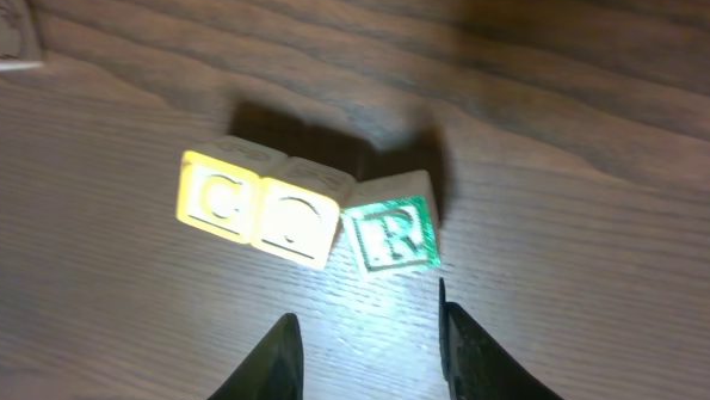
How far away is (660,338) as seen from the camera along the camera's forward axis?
0.159m

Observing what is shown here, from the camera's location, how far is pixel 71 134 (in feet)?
0.602

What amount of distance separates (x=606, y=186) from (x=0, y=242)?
304 mm

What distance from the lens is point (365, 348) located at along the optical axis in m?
0.192

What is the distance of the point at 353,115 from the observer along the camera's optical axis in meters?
0.154

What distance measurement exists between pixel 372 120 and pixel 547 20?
69 mm

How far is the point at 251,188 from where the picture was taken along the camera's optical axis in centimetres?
14.0

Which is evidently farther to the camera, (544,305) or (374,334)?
(374,334)

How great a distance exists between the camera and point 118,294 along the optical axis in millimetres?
213

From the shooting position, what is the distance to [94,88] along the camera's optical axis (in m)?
0.173

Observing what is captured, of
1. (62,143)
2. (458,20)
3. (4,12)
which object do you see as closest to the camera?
(458,20)

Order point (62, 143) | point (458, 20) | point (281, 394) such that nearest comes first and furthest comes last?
point (281, 394), point (458, 20), point (62, 143)

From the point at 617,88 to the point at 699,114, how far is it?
2.9 cm

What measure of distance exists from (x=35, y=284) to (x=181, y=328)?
3.66 inches

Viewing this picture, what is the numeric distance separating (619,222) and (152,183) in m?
0.202

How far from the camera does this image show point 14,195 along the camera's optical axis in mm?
204

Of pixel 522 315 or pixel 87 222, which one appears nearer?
pixel 522 315

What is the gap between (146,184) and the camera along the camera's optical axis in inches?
7.27

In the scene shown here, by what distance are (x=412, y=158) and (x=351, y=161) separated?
0.025 meters

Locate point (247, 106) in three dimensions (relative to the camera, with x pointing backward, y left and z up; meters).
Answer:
(-0.161, 0.045, 0.039)

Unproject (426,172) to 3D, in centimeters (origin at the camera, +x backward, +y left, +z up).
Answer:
(-15.3, -2.8, 1.1)

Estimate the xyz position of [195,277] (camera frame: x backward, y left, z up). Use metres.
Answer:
(-0.198, 0.081, -0.040)

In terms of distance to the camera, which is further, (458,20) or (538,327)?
(538,327)
